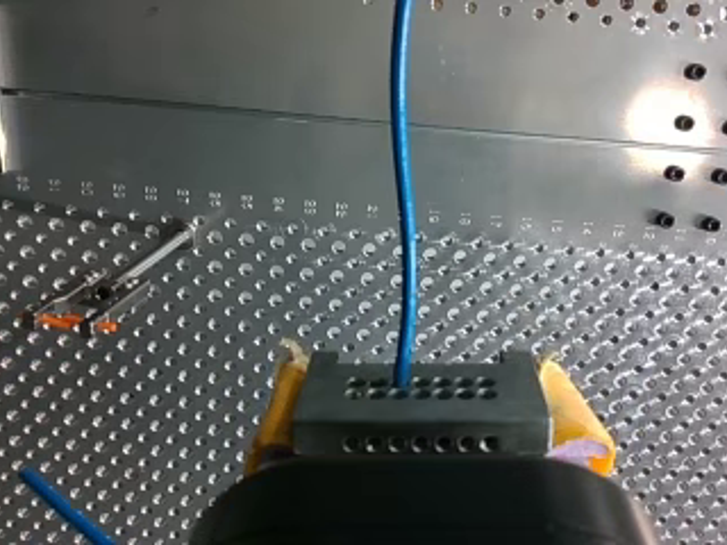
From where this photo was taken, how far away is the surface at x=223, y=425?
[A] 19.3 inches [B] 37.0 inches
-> A
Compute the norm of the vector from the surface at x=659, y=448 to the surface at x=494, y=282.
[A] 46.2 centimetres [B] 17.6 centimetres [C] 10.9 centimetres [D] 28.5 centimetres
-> B
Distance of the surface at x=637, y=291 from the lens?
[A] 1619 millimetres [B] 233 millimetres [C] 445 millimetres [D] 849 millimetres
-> C
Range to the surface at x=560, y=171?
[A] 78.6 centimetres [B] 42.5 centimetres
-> B
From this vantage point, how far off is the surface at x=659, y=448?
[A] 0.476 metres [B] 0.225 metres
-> A
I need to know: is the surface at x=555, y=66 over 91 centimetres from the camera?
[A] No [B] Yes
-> A
